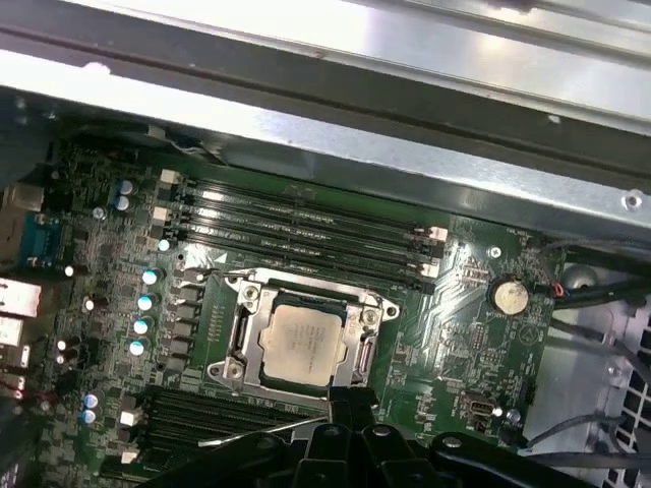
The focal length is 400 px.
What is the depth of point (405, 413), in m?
0.245
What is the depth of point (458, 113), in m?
0.084
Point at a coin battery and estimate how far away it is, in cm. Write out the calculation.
Pixel: (509, 297)
Opposite edges: (492, 303), (527, 291)
Size in the image = sqrt((527 - 492)**2 + (303 - 291)**2) = 37 px
Physical size ~ 2.2 cm
Depth = focal length * physical size / size in the image = 400 * 2.2 / 37 = 23.8 cm
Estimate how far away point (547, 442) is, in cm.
26.3
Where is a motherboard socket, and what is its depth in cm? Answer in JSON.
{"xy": [301, 341], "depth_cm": 23.2}
